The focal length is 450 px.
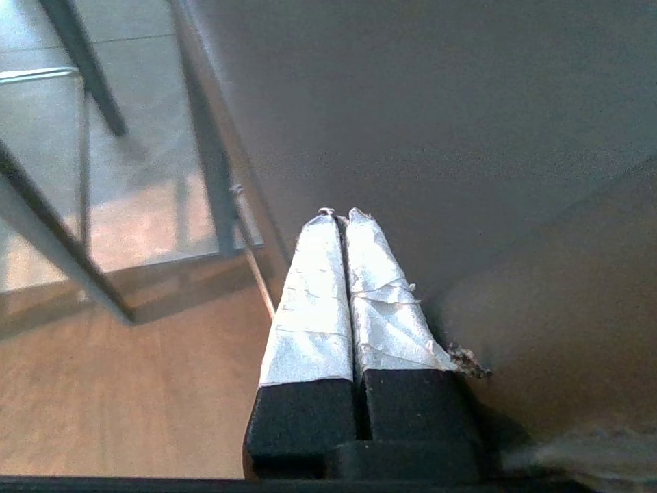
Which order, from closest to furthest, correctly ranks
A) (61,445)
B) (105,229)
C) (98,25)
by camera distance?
1. (61,445)
2. (105,229)
3. (98,25)

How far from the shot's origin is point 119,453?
0.679 m

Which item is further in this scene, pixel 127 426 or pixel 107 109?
pixel 107 109

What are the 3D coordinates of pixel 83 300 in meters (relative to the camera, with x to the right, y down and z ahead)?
(-0.448, 0.098, 0.775)

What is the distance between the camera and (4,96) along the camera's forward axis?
37.17 inches

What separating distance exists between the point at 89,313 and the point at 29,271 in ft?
0.483

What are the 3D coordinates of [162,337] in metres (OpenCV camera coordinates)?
(-0.296, 0.162, 0.766)

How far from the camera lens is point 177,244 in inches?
33.33

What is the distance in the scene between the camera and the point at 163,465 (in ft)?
2.239

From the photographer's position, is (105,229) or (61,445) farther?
(105,229)

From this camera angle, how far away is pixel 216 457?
69.9 cm

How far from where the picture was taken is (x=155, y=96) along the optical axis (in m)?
0.999

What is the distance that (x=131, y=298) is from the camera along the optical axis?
788mm

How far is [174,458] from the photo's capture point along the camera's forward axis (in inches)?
27.11

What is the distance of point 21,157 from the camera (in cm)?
88.6

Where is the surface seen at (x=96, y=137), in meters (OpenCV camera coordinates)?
(-0.508, -0.237, 0.932)

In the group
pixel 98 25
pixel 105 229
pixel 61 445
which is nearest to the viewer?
pixel 61 445

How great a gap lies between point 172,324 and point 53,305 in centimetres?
21.6

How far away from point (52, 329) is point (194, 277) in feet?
0.858

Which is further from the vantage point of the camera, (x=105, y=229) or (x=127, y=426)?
(x=105, y=229)

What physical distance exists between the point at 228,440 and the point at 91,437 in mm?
221

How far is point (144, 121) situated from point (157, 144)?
0.071 meters

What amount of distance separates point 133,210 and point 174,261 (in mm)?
145
